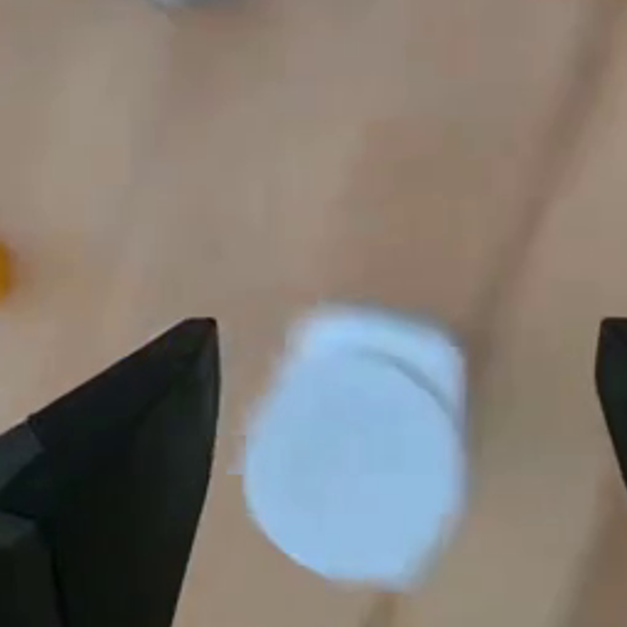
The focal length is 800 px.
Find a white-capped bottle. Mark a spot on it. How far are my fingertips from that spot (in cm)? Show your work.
Where the fingertips would meet: pixel (404, 357), depth: about 11.0 cm
White-capped bottle: pixel (355, 448), depth: about 14.0 cm
Ahead = object depth - fingertip depth = 14.0 - 11.0 = 3.0 cm
Right of the fingertips: about -0.6 cm
Down from the fingertips: about 2.2 cm
Straight-line distance = sqrt(ahead^2 + right^2 + down^2) = sqrt(3.0^2 + (-0.6)^2 + 2.2^2) = 3.8 cm
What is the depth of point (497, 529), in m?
0.216
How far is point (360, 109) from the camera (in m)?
0.229
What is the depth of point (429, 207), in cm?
22.4
